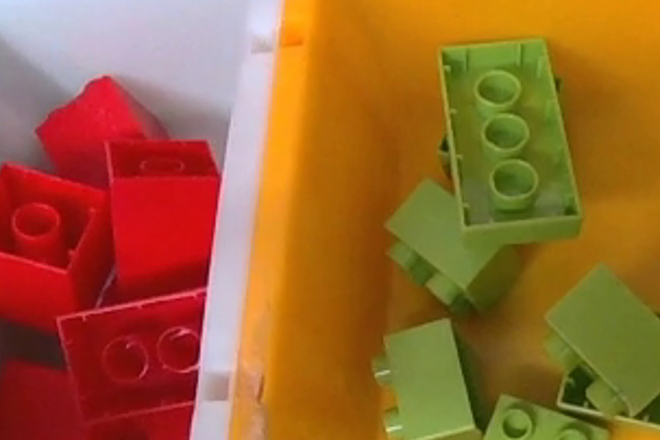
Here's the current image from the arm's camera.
Input: I'm trying to figure out which is smaller in real life, the long light green lego near 606,332 or the green brick near 504,151. Which is it?
Output: The long light green lego
Input: Which way, left or right, should the green brick near 504,151 be dragged across the image to reach the long light green lego near 606,332?
Output: Right
Input: vertically in the picture, does the long light green lego near 606,332 go down or up to reach the green brick near 504,151?
Output: Up
